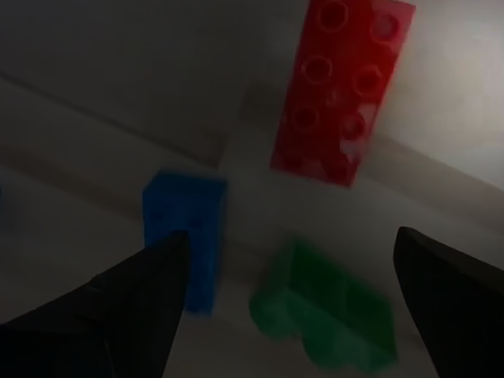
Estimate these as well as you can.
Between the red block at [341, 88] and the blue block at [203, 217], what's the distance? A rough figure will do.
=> 7 cm.
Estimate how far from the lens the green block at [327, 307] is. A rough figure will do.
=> 15 cm.
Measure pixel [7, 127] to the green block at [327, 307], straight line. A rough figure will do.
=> 17 cm.
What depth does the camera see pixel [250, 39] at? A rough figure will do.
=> 13 cm.
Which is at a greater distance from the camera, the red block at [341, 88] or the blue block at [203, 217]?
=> The blue block.
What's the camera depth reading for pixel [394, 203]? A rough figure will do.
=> 16 cm.
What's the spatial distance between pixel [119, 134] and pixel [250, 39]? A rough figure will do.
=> 7 cm.
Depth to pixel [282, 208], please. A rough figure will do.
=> 17 cm.
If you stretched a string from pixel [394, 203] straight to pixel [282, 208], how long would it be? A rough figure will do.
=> 5 cm.
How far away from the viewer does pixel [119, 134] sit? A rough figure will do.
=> 16 cm.
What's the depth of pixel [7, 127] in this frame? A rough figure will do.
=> 17 cm.
